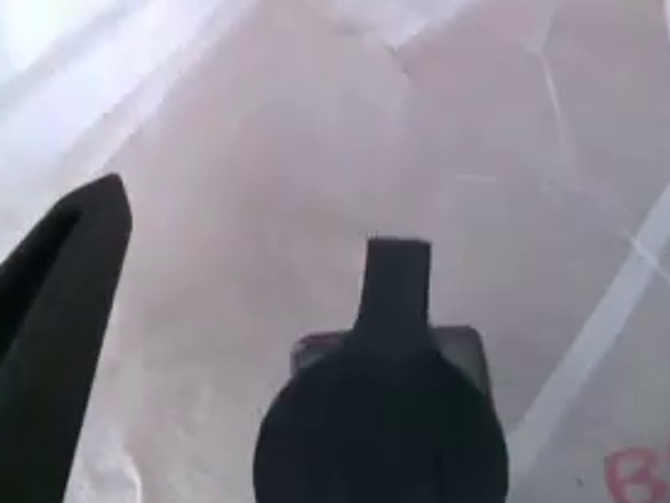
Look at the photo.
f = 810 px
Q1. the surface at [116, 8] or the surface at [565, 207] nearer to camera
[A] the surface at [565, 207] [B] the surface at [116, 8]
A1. [B]

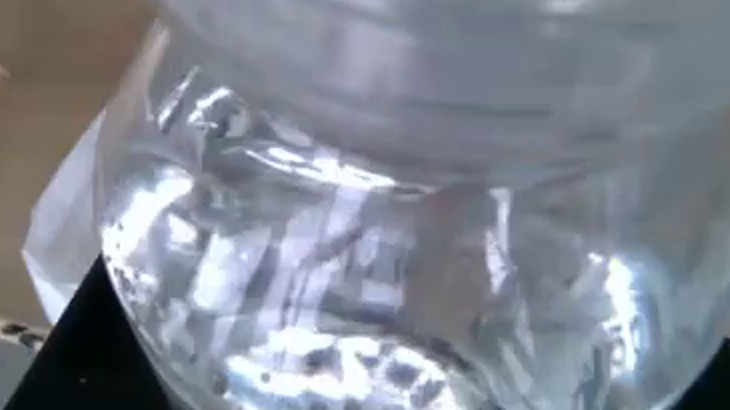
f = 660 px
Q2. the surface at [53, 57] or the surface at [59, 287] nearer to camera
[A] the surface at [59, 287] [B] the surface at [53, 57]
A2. [A]

